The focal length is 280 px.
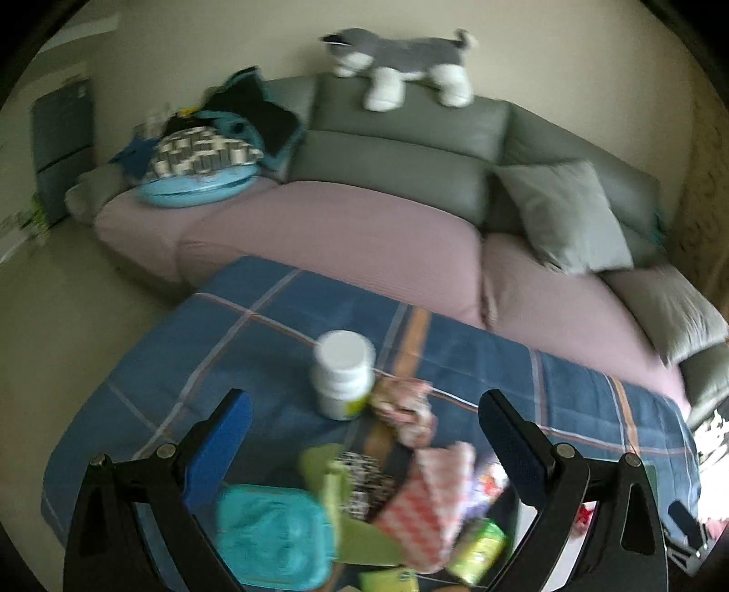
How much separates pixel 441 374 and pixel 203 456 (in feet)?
1.07

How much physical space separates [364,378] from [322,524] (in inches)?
5.51

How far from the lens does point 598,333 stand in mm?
454

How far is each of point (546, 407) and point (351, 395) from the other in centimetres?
28.3

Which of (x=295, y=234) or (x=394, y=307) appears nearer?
(x=394, y=307)

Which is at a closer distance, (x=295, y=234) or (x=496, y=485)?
(x=496, y=485)

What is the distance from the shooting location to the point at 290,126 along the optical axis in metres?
0.89

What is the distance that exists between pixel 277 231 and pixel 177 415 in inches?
18.60

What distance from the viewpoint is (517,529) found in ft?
0.59

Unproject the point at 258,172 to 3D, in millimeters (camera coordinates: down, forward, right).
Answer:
(-507, 864, -376)

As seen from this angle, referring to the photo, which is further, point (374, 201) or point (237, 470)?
point (374, 201)

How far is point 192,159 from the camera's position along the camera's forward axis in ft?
2.22

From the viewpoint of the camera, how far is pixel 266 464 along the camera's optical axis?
242 mm

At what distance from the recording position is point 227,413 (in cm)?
8.5

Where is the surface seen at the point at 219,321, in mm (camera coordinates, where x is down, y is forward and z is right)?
(12, 365, -206)

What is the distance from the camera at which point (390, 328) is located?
405mm

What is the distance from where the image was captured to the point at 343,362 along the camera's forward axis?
241 millimetres

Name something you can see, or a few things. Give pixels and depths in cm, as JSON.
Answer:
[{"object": "blue plaid blanket", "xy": [255, 319], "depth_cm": 37.9}, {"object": "white bottle", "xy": [344, 374], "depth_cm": 23.7}]
